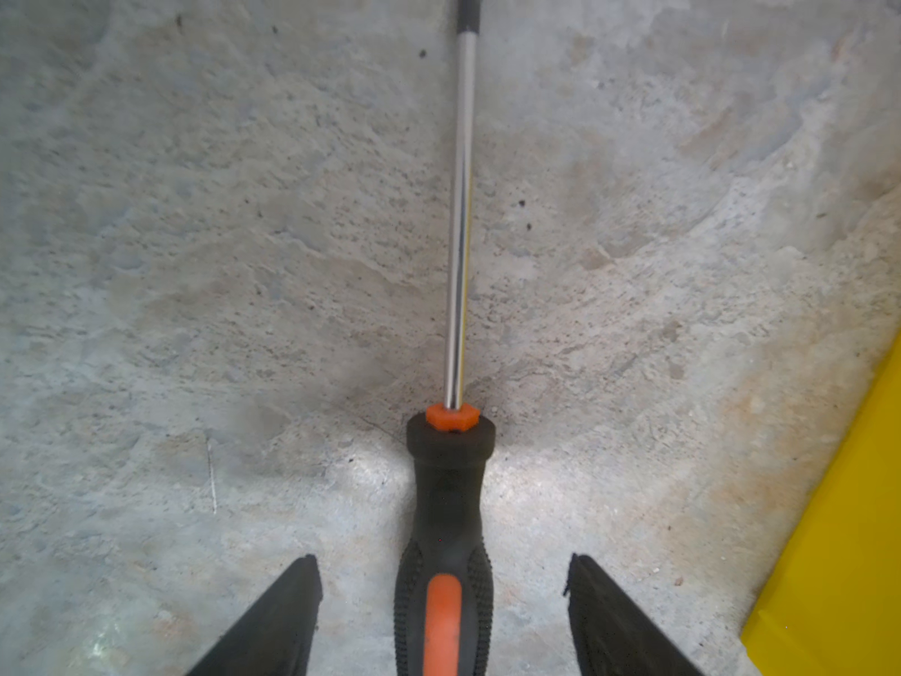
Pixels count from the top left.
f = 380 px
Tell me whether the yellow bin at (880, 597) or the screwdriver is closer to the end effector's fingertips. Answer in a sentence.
The answer is the screwdriver.

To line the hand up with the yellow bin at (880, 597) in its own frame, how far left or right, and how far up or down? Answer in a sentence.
It's 12.9 cm right and 2.5 cm down in the gripper's frame.

